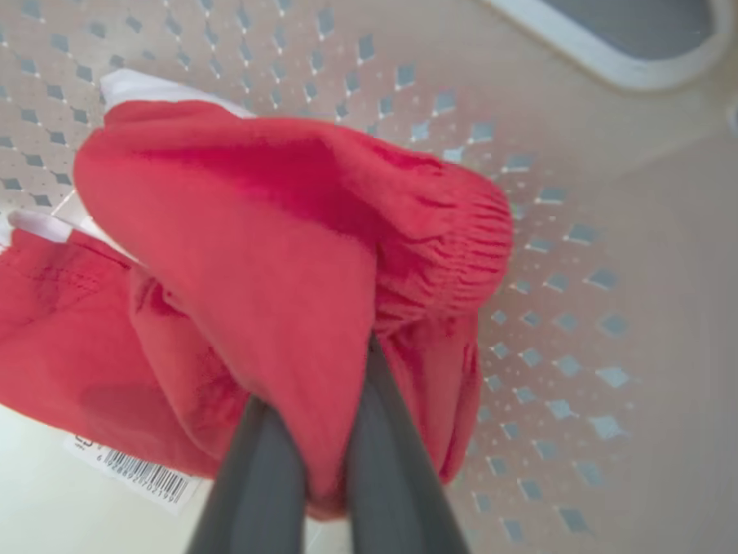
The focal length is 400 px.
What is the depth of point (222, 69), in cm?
13.1
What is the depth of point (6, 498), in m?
0.17
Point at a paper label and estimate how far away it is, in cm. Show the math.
Pixel: (165, 485)
Endpoints: (77, 458), (190, 497)
Size in the image = √((190 − 77)² + (497 − 458)²) = 120 px
Real size ≈ 5.5 cm
Distance = focal length × real size / size in the image = 400 × 5.5 / 120 = 18.3 cm
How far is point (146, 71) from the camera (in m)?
0.14
